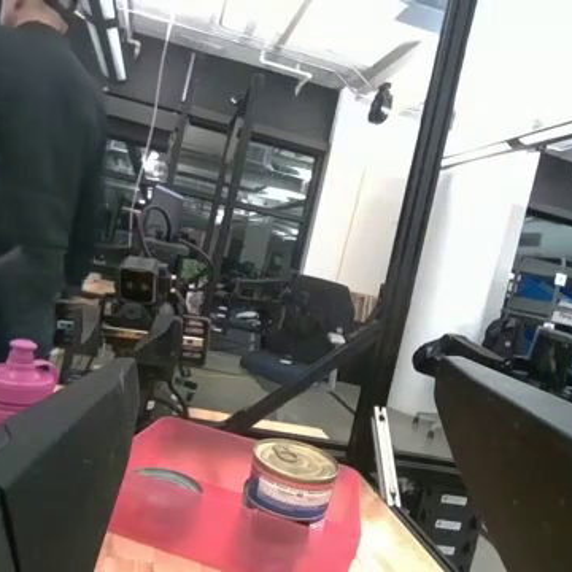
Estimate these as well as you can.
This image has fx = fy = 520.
[request] narrower than 10 centimeters, the small tin can?
[reply] Yep
[request] Range to the purple bottle?
[reply] 31.8 centimeters
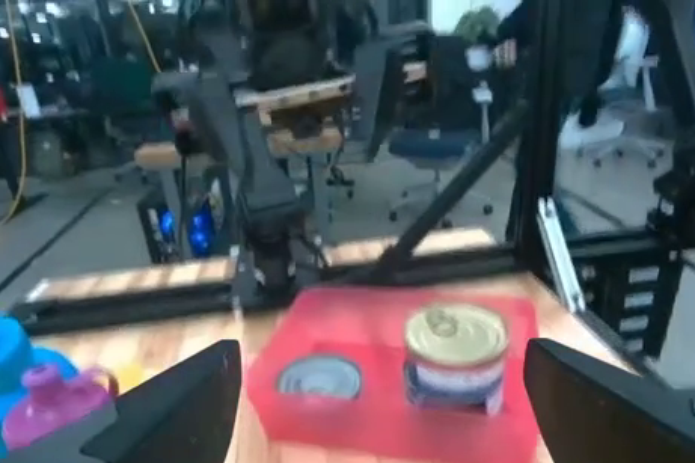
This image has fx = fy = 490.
[request] Range to the purple bottle?
[reply] 23.0 centimeters
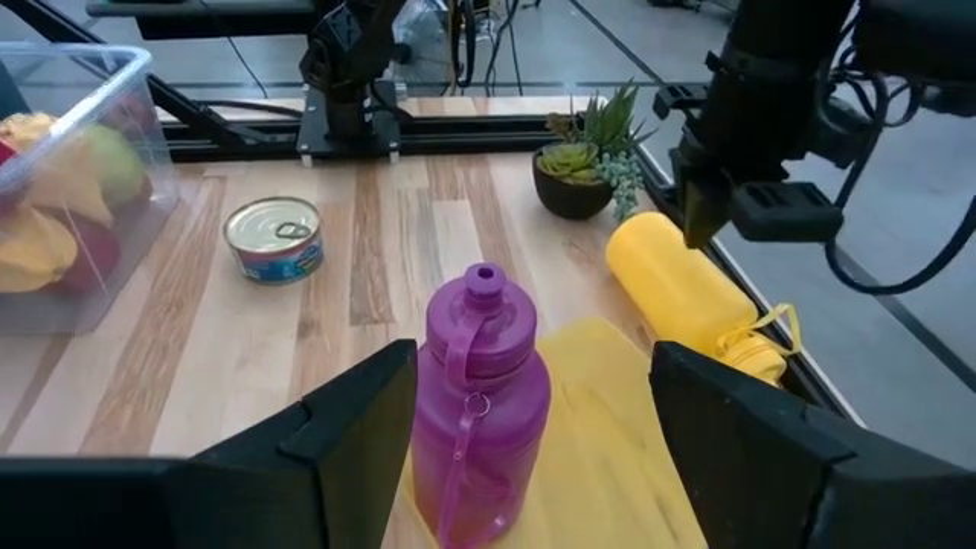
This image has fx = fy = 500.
[request] Range to the small green plant located at column 568, row 159?
[reply] 53.0 centimeters
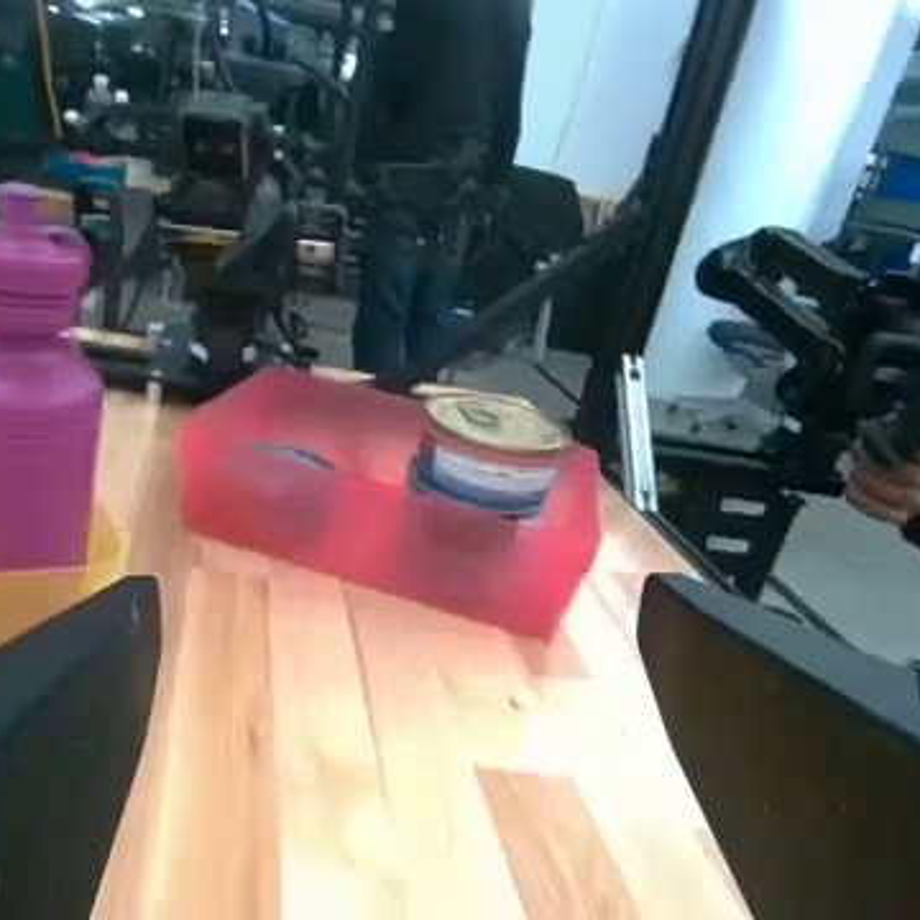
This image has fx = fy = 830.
[request] Range to the small tin can?
[reply] 45.3 centimeters
